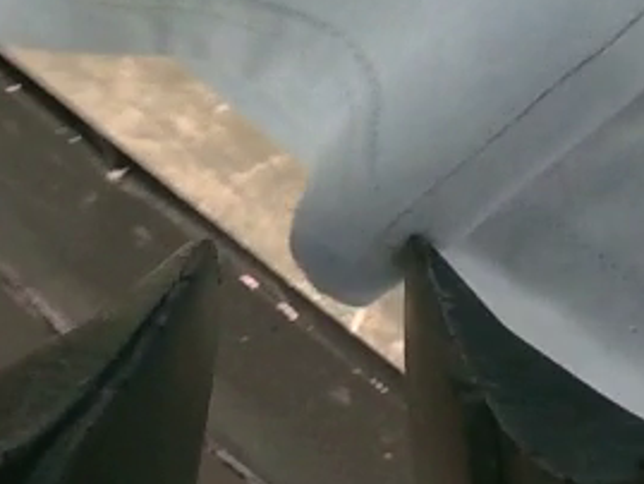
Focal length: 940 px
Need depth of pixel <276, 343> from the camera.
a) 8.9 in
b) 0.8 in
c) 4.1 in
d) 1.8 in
a)

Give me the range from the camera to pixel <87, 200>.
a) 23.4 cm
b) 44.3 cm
a)

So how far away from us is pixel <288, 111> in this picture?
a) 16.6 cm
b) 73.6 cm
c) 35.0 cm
a)

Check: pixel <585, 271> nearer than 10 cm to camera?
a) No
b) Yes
a)

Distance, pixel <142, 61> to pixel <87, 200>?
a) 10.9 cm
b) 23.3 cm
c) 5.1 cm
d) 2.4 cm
c)

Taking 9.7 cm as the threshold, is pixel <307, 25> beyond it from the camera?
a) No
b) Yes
b)

